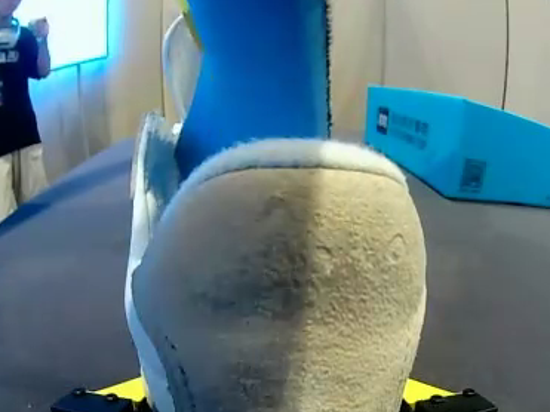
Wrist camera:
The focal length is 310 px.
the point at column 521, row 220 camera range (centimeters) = 34
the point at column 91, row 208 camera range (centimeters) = 35
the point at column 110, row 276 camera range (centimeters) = 21
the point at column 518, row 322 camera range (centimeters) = 16
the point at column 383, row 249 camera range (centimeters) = 5
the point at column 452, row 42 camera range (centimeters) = 150
